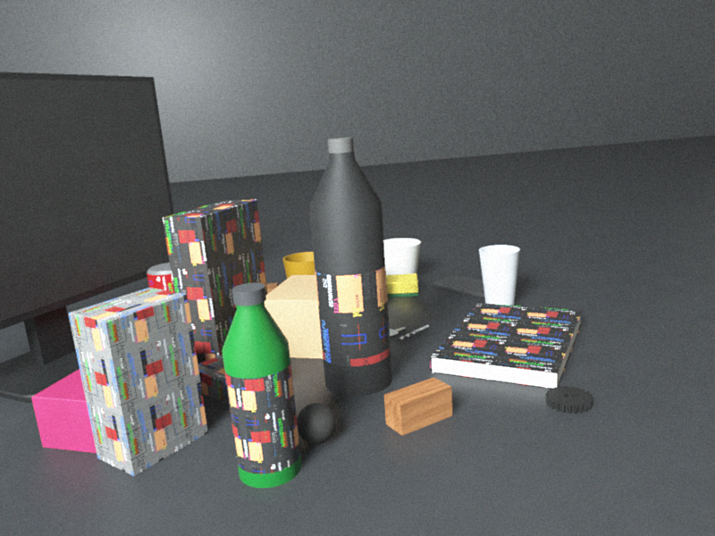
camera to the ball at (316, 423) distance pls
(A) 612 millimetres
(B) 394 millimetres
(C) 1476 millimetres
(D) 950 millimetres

(A) 612 millimetres

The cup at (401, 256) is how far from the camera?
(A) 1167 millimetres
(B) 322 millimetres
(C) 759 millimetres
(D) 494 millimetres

(A) 1167 millimetres

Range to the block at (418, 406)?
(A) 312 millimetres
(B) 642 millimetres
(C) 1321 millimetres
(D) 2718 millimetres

(B) 642 millimetres

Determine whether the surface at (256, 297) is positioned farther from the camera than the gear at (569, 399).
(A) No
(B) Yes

(A) No

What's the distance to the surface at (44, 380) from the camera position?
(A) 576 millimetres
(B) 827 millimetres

(B) 827 millimetres

